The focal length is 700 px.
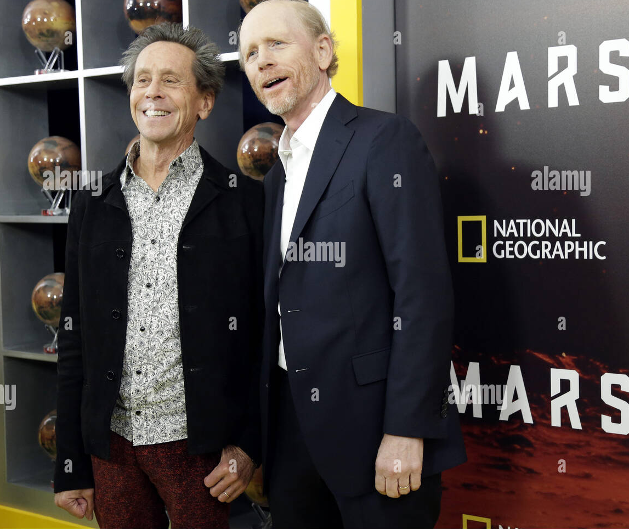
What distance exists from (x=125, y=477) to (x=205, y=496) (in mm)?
208

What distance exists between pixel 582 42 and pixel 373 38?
0.62 m

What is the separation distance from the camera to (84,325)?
179cm

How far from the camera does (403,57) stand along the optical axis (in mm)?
2257

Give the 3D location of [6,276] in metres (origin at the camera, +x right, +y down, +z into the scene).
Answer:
(-1.31, 0.05, 2.96)

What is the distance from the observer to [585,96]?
6.40ft

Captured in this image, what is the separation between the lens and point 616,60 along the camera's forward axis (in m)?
1.91

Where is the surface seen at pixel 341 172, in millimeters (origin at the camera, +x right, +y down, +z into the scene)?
(61, -205, 1555)

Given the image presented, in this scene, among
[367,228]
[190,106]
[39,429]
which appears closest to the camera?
[367,228]

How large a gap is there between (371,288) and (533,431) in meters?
0.87

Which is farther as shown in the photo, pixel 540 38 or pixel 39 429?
pixel 39 429

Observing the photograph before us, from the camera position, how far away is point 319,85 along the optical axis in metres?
1.70

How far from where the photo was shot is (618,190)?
1.92 meters

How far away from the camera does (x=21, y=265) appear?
119 inches

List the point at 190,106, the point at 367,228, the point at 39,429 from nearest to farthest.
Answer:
the point at 367,228 < the point at 190,106 < the point at 39,429

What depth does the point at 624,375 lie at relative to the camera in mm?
1917

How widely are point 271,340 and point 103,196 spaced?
596 millimetres

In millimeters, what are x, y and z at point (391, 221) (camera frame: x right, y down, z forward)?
(164, -90, 1479)

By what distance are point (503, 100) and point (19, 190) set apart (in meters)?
2.05

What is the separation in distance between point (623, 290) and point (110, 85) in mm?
2037

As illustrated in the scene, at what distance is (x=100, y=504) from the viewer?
179 centimetres

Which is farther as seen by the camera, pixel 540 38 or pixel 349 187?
pixel 540 38

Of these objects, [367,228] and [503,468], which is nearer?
[367,228]
